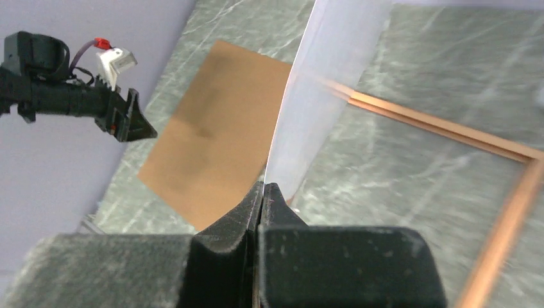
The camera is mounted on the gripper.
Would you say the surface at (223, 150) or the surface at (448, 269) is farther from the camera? the surface at (223, 150)
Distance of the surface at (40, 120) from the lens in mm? 586 mm
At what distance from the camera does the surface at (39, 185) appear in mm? 626 mm
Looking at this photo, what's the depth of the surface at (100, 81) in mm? 495 mm
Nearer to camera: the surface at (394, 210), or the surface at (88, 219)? the surface at (394, 210)
